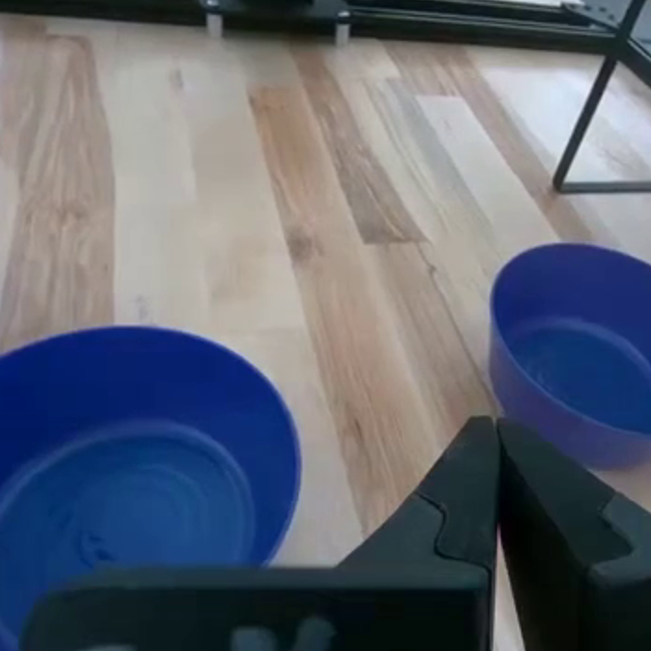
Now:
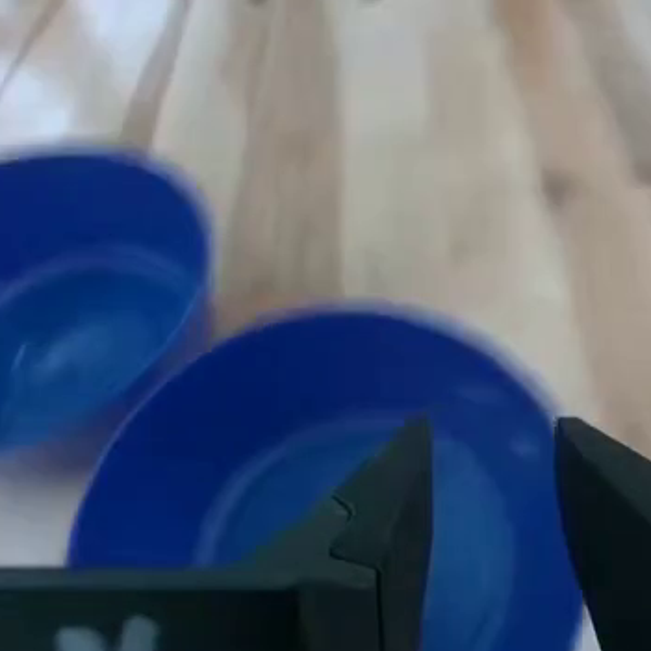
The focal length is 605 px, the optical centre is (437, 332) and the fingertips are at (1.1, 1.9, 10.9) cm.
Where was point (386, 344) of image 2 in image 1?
[162, 356]
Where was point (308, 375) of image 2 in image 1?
[86, 384]
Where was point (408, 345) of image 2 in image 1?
[182, 357]
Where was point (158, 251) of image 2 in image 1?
out of view
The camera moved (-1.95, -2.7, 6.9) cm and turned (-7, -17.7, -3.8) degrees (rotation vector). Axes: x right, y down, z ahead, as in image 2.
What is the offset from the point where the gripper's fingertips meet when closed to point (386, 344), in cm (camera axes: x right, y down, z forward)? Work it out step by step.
Match in image 1: (162, 356)
Lens distortion: small
Without the rotation = (162, 356) rotated by (7, 17.7, 3.8) degrees = (366, 272)
Parallax in y = 272 - 344 = -72 px
Pixels from centre = 272 - 332 = -60 px
Depth = (focal length × move down - pixels from centre × move ahead) / parallax = (605 × (-2.7) - (-60) × 6.9) / (-72) = (-1633.5 - (-414)) / (-72) = -1219.5 / (-72) = 16.9 cm
Right of the camera = (x - centre x) × depth / focal length = (386 - 437) × 16.9 / 605 = -1.4 cm
Down from the camera = (y - centre y) × depth / focal length = (344 - 332) × 16.9 / 605 = 0.3 cm
From the fingertips = (right, down, depth) - fingertips = (-1.4, 0.3, 16.9) - (1.1, 1.9, 10.9) = (-2.5, -1.6, 6.0) cm
If I closed now, would that point be between the fingertips? no
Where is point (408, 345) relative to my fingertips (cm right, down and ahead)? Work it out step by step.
Match in image 1: (182, 357)
Lens distortion: small
Without the rotation = (182, 357) rotated by (7, 17.7, 3.8) degrees = (383, 274)
Parallax in y = 274 - 345 = -71 px
Pixels from centre = 274 - 332 = -58 px
Depth = (focal length × move down - pixels from centre × move ahead) / parallax = (605 × (-2.7) - (-58) × 6.9) / (-71) = (-1633.5 - (-400.2)) / (-71) = -1233.3 / (-71) = 17.4 cm
Right of the camera = (x - centre x) × depth / focal length = (408 - 437) × 17.4 / 605 = -0.8 cm
Down from the camera = (y - centre y) × depth / focal length = (345 - 332) × 17.4 / 605 = 0.4 cm
From the fingertips = (right, down, depth) - fingertips = (-0.8, 0.4, 17.4) - (1.1, 1.9, 10.9) = (-1.9, -1.5, 6.5) cm
If I closed now, would that point be between the fingertips? no
